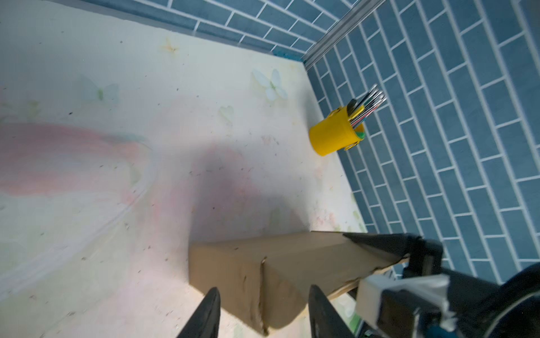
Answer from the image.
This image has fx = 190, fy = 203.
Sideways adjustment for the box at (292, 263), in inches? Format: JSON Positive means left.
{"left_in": -1.0}
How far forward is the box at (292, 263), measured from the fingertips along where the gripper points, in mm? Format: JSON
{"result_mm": 51}
